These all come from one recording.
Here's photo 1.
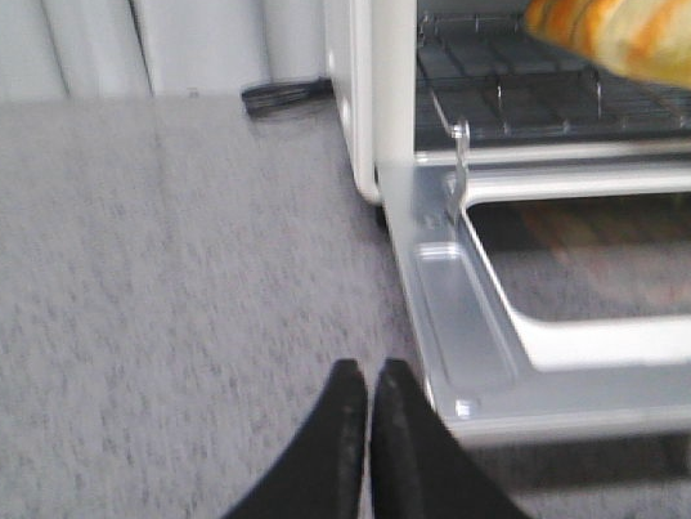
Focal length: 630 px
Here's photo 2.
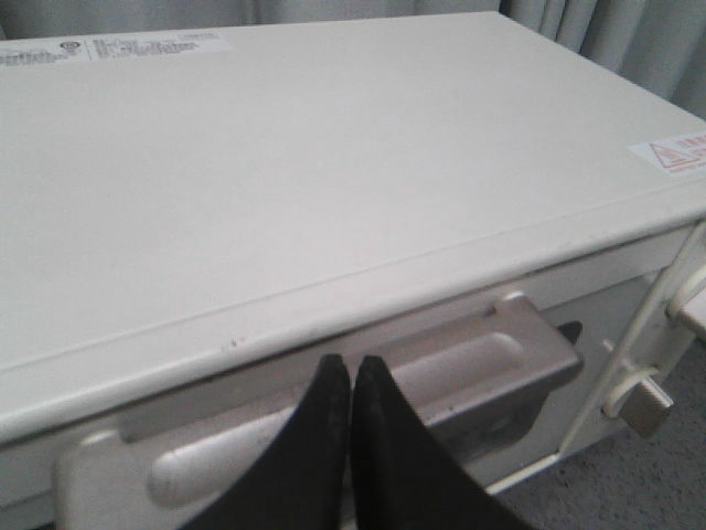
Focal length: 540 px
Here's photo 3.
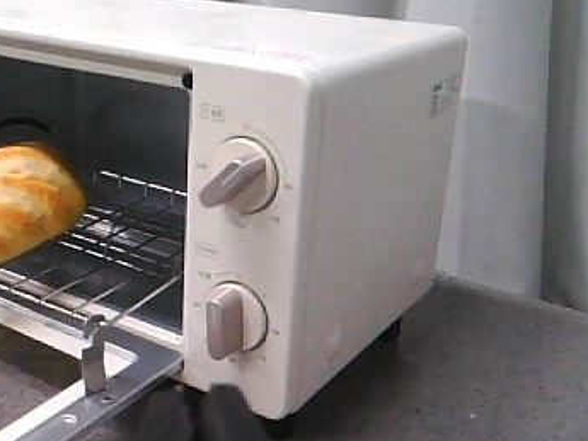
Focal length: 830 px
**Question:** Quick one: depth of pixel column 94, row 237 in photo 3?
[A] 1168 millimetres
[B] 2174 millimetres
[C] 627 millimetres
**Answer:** [C] 627 millimetres

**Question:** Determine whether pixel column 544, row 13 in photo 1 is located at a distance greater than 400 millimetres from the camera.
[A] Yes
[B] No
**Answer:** [B] No

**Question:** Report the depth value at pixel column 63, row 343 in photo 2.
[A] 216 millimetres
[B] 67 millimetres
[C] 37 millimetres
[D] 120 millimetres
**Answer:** [D] 120 millimetres

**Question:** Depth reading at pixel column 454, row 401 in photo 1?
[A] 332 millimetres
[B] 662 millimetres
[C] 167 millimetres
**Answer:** [C] 167 millimetres

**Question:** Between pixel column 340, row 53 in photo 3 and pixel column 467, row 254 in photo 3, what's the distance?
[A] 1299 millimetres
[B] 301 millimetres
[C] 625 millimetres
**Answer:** [B] 301 millimetres

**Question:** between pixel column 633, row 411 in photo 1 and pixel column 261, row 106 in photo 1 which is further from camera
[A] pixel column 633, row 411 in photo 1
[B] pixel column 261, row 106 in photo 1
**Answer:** [B] pixel column 261, row 106 in photo 1

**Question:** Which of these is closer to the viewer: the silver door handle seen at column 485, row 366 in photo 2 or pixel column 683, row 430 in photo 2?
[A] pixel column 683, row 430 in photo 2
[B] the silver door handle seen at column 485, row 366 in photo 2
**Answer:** [B] the silver door handle seen at column 485, row 366 in photo 2

